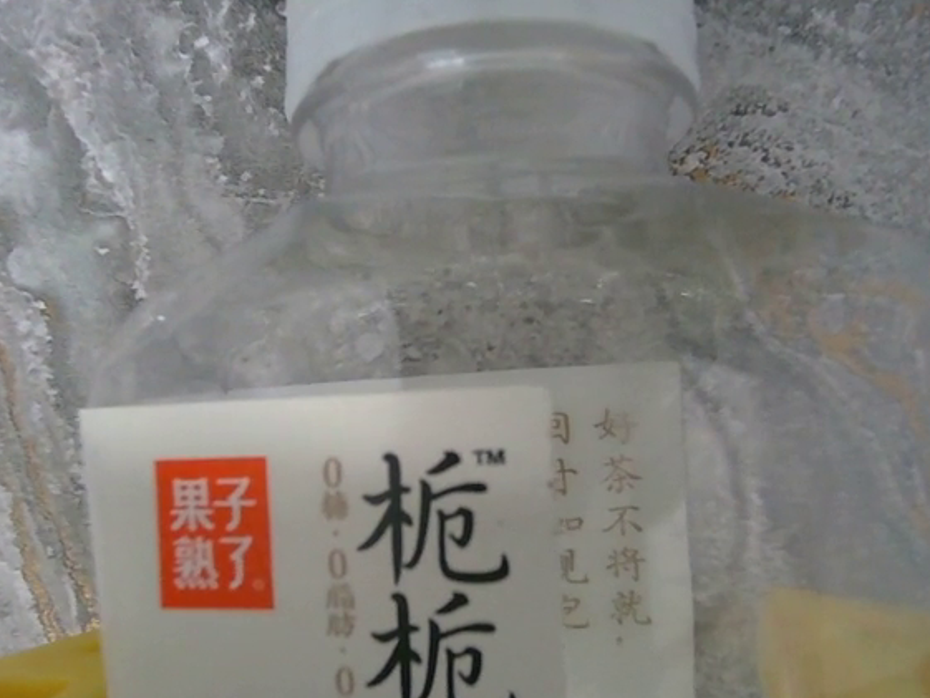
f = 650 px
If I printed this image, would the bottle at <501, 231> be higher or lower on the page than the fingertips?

higher

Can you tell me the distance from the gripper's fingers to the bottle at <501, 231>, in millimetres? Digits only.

57

